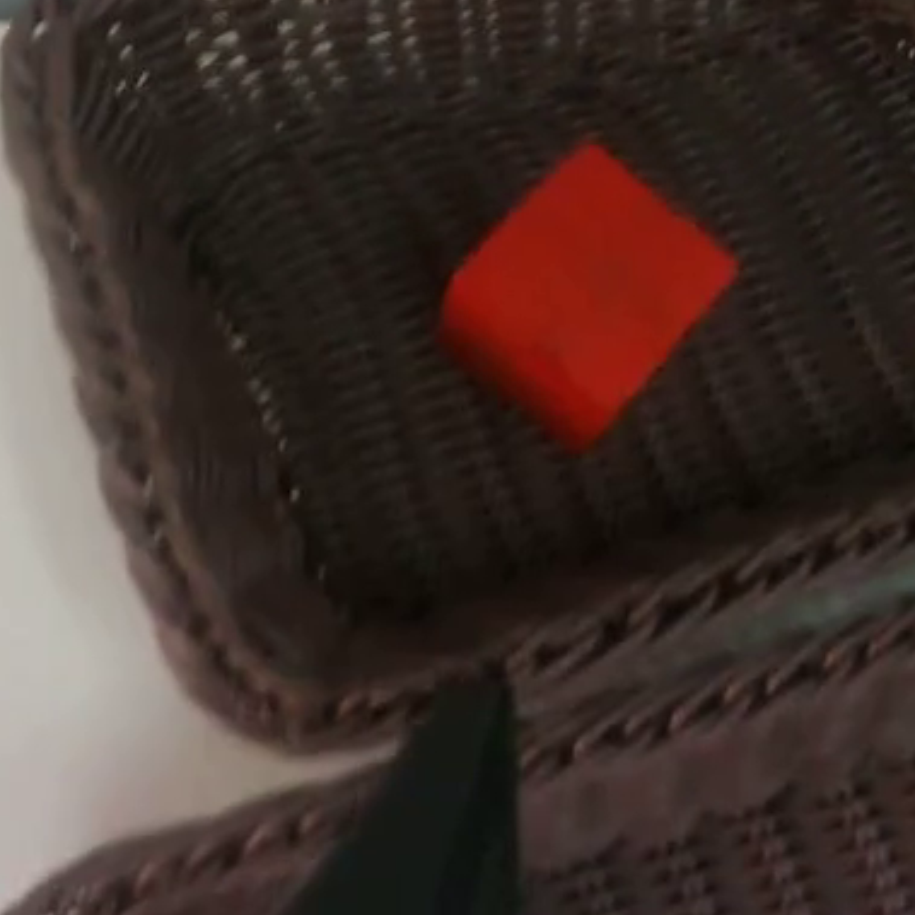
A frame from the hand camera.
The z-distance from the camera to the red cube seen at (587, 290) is 0.339 meters.
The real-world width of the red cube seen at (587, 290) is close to 0.049 meters.
